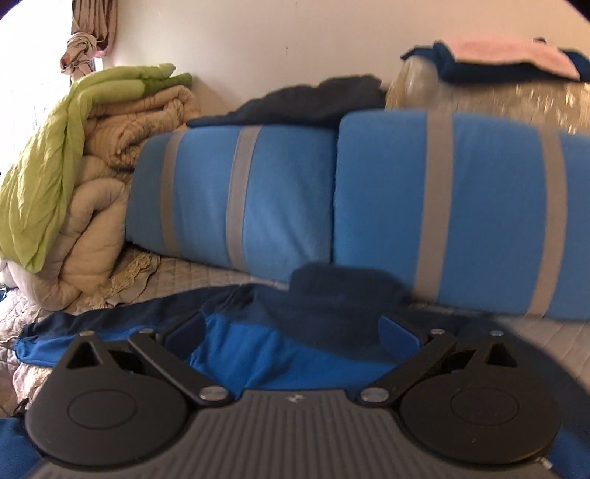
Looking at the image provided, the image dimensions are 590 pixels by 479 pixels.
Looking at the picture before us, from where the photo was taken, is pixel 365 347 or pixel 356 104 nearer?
pixel 365 347

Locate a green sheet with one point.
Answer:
[48, 177]

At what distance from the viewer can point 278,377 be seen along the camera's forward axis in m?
0.330

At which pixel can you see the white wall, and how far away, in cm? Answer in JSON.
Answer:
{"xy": [257, 44], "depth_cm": 67.2}

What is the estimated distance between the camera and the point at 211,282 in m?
0.582

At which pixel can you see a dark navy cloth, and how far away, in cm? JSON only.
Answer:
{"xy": [302, 99], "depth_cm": 50.2}

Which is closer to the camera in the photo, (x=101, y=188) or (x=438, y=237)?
(x=438, y=237)

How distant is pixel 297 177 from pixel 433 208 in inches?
9.64

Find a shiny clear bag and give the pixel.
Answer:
[479,96]

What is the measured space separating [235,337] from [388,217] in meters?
0.307

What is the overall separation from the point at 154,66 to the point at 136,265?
622 mm

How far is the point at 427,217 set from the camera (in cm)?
38.9

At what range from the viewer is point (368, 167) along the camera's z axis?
0.429m

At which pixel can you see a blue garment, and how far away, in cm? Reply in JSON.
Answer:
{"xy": [295, 353], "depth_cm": 36.0}

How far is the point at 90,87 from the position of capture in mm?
478

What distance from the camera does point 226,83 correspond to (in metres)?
0.781

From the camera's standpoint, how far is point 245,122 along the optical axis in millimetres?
533

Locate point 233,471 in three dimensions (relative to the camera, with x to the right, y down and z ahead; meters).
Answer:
(-0.010, 0.038, 0.035)

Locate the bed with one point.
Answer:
(221, 279)

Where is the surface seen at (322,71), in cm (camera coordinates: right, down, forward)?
(8.7, -49.2, 64.0)

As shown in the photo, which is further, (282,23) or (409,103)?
(282,23)

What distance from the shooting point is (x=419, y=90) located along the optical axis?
418 millimetres

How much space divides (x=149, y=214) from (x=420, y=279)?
2.067 ft
